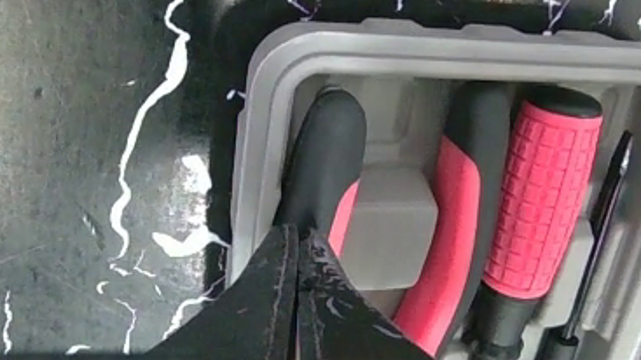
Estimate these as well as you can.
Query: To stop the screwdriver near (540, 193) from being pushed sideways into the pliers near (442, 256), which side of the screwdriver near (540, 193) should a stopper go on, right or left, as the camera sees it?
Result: left
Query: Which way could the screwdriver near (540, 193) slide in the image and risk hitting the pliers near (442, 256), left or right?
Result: left
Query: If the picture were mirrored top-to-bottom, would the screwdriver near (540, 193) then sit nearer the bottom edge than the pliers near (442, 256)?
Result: yes
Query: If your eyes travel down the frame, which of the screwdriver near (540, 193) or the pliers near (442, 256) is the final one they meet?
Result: the pliers
